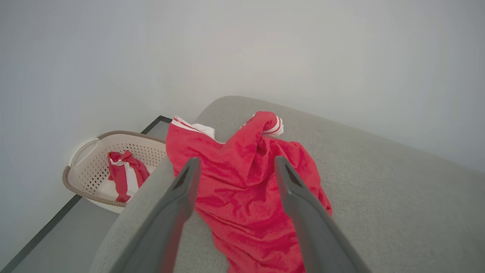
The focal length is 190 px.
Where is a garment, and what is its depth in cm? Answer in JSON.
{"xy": [242, 190], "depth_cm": 26.5}
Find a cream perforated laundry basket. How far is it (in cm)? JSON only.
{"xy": [85, 151], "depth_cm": 56.3}
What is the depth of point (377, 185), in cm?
32.4
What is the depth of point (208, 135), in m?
0.35
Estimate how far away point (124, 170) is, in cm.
64.3
